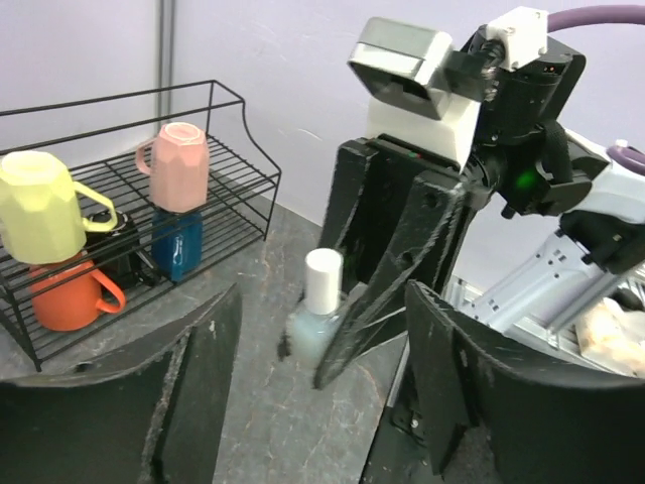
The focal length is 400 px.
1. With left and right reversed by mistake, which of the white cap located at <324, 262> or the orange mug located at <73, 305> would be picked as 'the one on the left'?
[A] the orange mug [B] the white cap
B
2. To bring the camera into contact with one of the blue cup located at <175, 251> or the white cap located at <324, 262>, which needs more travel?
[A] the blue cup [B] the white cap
A
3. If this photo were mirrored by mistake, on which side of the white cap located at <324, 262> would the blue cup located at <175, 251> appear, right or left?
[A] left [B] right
B
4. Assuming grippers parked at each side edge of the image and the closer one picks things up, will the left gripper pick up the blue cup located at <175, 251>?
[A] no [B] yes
B
